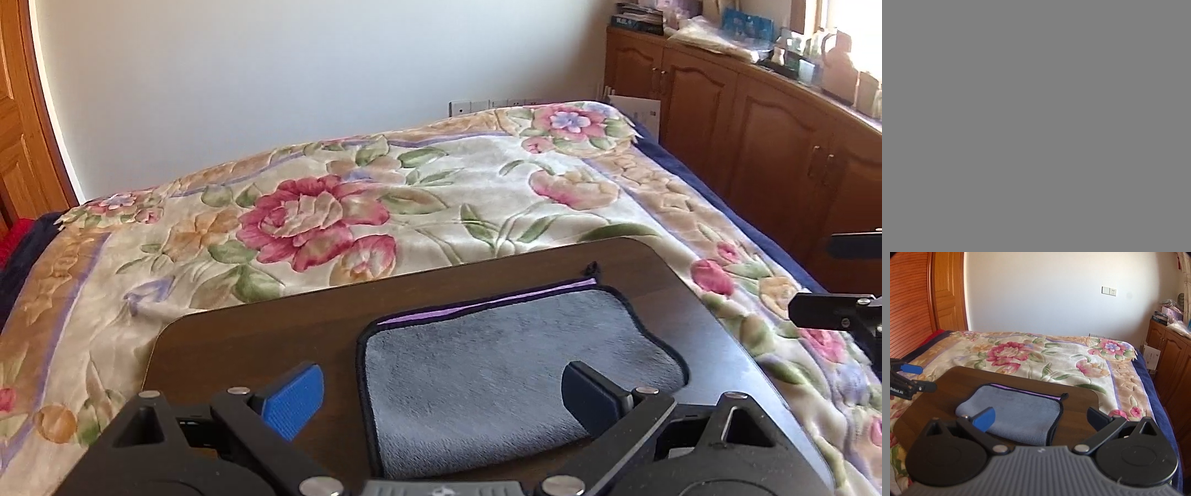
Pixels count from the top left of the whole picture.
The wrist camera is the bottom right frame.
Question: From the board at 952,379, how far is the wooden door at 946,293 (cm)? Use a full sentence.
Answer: In the real scene, the board at 952,379 and the wooden door at 946,293 are separated by 155.6 centimeters, point to point.

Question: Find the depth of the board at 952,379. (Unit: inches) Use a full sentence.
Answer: In this image, the depth of the board at 952,379 is roughly 20.4 inches.

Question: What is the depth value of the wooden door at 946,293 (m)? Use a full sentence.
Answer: Measured from the camera, the wooden door at 946,293 is 1.249 meters away.

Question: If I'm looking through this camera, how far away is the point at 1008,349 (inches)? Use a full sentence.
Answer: Measured from the camera, the point at 1008,349 is 31.5 inches away.

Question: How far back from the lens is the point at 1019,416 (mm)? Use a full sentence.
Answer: The point at 1019,416 lies at roughly 372 millimeters from the camera.

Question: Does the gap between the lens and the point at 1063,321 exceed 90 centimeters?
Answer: yes

